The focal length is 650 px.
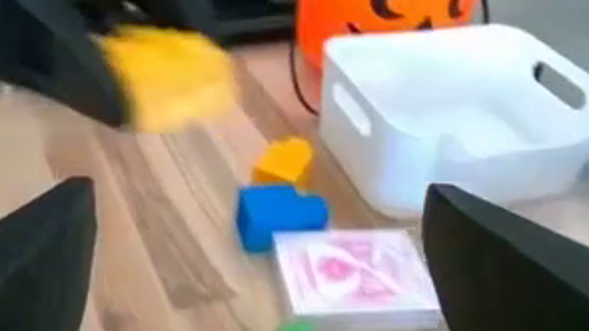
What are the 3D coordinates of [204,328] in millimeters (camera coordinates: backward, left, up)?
(-386, 54, -94)

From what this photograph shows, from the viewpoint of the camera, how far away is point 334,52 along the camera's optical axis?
0.510 m

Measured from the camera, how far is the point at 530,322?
0.085 metres

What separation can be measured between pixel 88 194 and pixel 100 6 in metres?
0.174

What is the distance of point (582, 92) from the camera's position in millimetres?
543

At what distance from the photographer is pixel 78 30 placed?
0.647ft

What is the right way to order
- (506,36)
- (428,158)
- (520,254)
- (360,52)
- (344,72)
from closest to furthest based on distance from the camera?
(520,254), (428,158), (344,72), (360,52), (506,36)

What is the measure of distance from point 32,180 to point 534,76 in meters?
0.421

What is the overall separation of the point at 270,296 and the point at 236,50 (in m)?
0.313

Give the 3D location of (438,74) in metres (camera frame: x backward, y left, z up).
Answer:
(-0.583, -0.122, 0.080)

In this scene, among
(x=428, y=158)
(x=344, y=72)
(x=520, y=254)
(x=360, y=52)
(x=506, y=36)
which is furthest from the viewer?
(x=506, y=36)

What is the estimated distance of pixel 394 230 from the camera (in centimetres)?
48.2

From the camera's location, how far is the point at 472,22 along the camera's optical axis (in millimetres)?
596

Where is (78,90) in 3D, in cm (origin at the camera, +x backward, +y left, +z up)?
(-19.8, 6.8, 2.3)

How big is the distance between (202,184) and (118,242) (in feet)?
0.281

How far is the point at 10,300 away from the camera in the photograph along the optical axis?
0.227ft

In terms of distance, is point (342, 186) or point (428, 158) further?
point (342, 186)

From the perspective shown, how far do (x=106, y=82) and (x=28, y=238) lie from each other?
11.7 cm

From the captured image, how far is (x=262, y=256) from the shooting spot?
0.439m

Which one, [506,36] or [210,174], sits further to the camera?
[506,36]

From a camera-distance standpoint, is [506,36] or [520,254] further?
[506,36]

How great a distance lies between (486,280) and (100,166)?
16.68 inches

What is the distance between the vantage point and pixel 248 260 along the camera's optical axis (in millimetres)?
435
